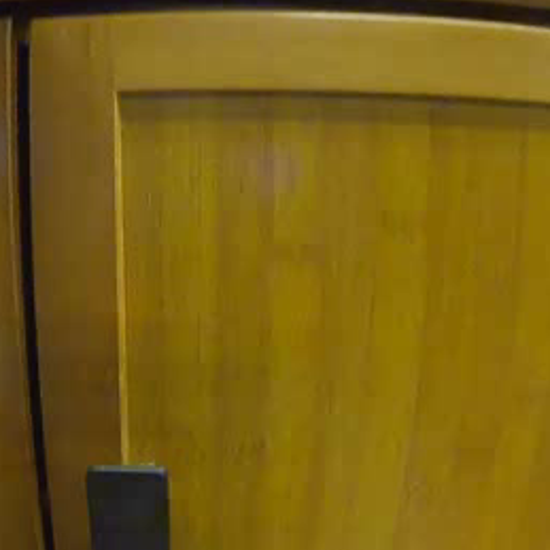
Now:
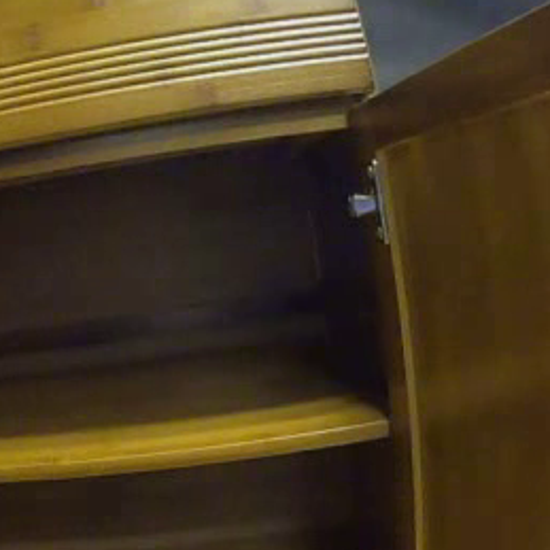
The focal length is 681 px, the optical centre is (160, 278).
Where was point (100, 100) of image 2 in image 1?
out of view
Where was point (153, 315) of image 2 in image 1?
hidden
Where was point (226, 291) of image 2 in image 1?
hidden
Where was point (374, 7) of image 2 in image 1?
out of view
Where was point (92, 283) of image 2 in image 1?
hidden
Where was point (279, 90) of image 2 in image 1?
out of view
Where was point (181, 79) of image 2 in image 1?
out of view
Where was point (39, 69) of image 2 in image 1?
out of view
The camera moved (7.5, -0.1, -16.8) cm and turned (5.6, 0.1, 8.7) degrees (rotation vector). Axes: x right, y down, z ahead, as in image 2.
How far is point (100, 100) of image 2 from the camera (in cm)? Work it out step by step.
Match in image 1: out of view, so can't triangulate
Estimated depth ≈ 39.7 cm
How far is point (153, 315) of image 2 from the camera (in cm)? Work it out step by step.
Match in image 1: hidden, so can't triangulate
Estimated depth ≈ 81.9 cm
